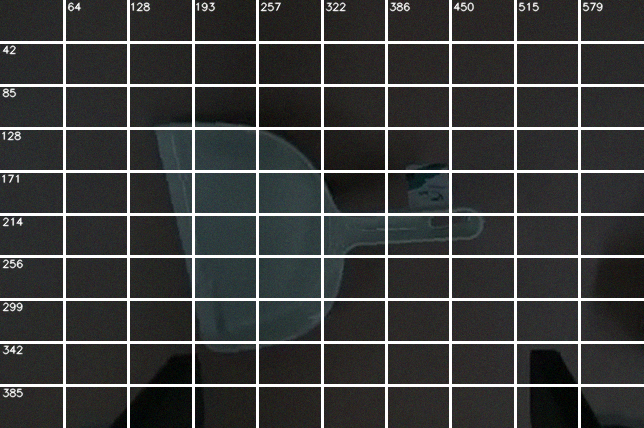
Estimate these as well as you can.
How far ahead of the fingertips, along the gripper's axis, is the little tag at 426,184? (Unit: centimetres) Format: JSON {"value_cm": 38.9}
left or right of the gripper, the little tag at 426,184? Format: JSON {"value": "right"}
